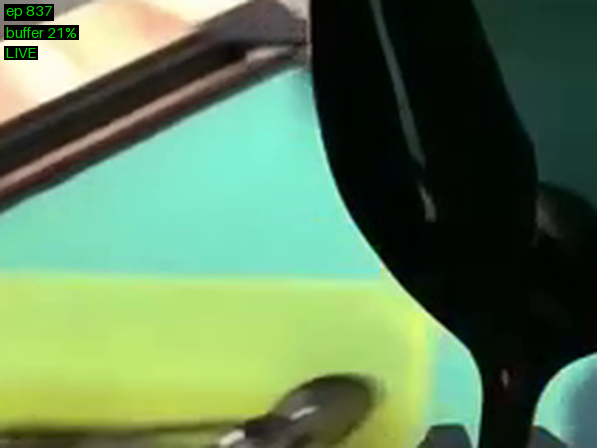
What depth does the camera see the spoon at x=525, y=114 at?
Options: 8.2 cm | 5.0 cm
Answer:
8.2 cm
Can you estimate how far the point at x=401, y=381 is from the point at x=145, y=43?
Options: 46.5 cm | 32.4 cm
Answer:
32.4 cm
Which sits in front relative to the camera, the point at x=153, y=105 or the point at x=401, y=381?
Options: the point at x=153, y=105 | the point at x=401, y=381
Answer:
the point at x=401, y=381
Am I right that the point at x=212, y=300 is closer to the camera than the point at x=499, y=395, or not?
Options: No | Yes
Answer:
No
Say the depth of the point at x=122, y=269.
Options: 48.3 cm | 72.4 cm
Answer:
48.3 cm
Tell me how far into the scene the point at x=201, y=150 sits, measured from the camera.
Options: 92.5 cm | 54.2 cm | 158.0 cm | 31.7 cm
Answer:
54.2 cm
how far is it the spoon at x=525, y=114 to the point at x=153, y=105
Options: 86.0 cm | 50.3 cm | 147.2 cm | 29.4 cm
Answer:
50.3 cm
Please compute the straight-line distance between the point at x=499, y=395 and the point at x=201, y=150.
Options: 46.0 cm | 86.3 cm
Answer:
46.0 cm
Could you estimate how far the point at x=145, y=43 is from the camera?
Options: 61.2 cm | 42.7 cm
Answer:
61.2 cm
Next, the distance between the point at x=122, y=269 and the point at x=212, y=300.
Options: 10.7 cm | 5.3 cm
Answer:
10.7 cm
